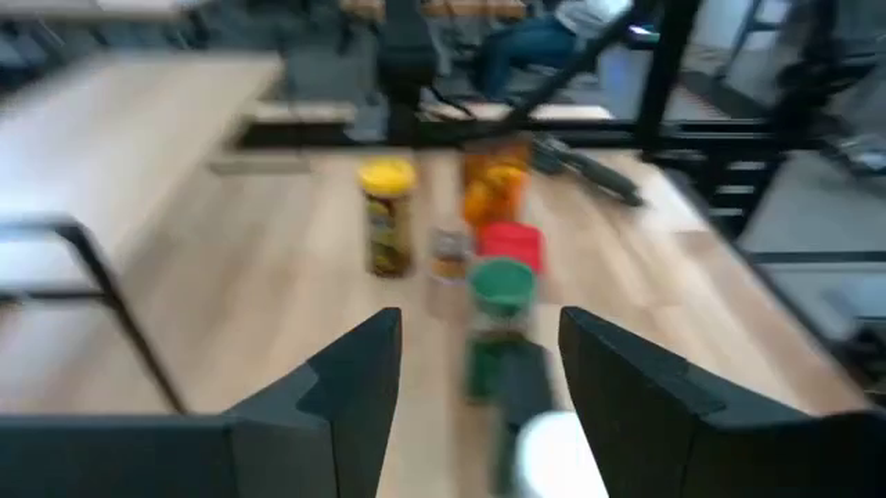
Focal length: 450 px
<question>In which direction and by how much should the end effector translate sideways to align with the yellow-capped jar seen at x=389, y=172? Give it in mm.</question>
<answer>left 60 millimeters</answer>
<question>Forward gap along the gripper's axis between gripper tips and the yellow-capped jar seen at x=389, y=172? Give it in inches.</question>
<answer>11.4 inches</answer>
